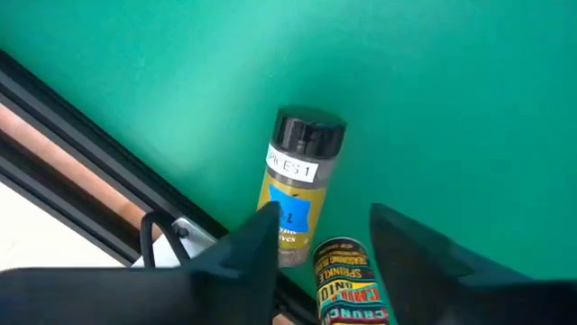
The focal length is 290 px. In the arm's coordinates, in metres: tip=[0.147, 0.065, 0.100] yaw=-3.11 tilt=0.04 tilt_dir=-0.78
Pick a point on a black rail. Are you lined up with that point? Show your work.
Black rail: pixel (81, 126)
Where the gripper would land: (311, 162)
Error right in the image ≈ -0.163 m
Error up in the image ≈ 0.015 m
Image right, in the arm's axes = (cos(yaw), sin(yaw)) = (cos(-3.11), sin(-3.11)) = (-1.000, -0.032)
Image up, in the arm's axes = (-sin(yaw), cos(yaw)) = (0.032, -1.000)
Move = error right * image right + error up * image up = -0.163 * (-1.000, -0.032) + 0.015 * (0.032, -1.000) = (0.163, -0.010) m
Goal = tip + move = (0.147, 0.065) + (0.163, -0.010) = (0.310, 0.055) m
Distance to move = sqrt(0.163^2 + (-0.010)^2) = 0.163 m
Lined up (within 0.02 m)? 0.163 >= 0.02, so no
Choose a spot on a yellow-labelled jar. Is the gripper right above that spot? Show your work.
Yellow-labelled jar: pixel (297, 200)
Where the gripper would land: (311, 162)
Error right in the image ≈ -0.008 m
Error up in the image ≈ -0.026 m
Image right, in the arm's axes = (cos(yaw), sin(yaw)) = (cos(-3.11), sin(-3.11)) = (-1.000, -0.032)
Image up, in the arm's axes = (-sin(yaw), cos(yaw)) = (0.032, -1.000)
Move = error right * image right + error up * image up = -0.008 * (-1.000, -0.032) + (-0.026) * (0.032, -1.000) = (0.007, 0.026) m
Goal = tip + move = (0.147, 0.065) + (0.007, 0.026) = (0.154, 0.091) m
Distance to move = sqrt(0.007^2 + 0.026^2) = 0.027 m
Lined up (within 0.02 m)? 0.027 >= 0.02, so no
